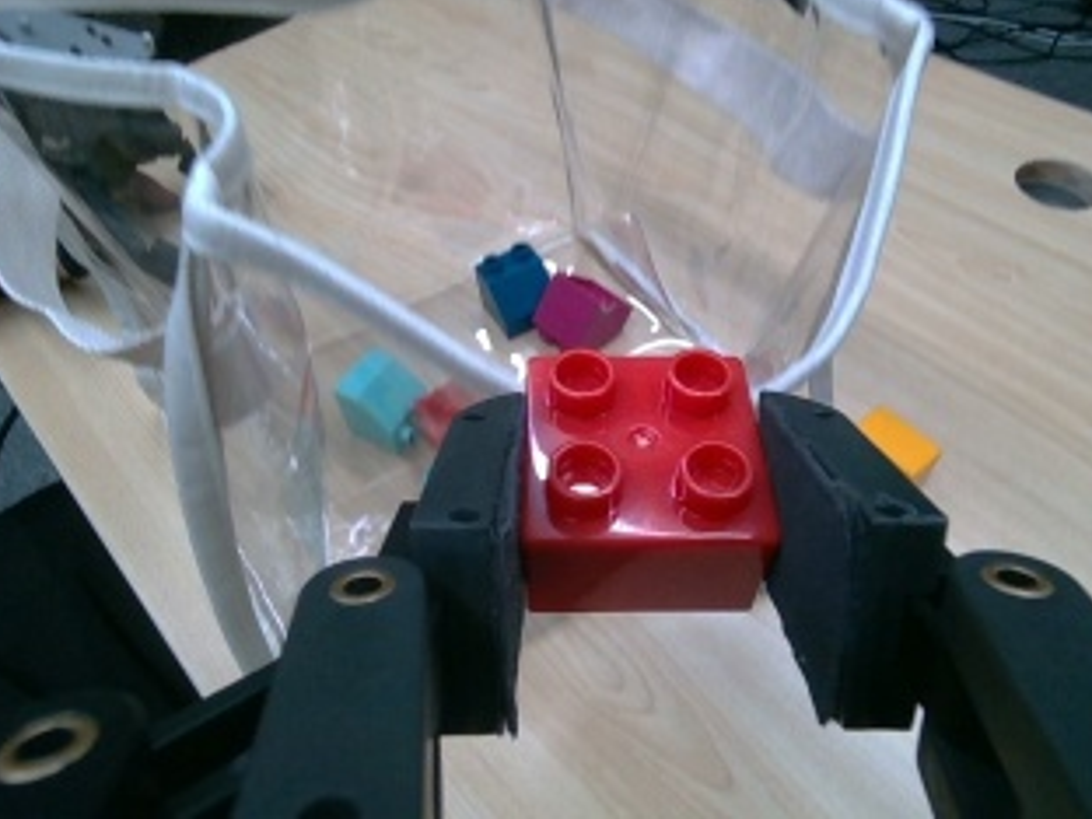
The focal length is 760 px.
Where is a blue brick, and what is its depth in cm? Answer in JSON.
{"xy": [379, 390], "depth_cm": 34.2}
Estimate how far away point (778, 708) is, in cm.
27.6
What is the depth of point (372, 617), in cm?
6.4
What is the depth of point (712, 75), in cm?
27.8
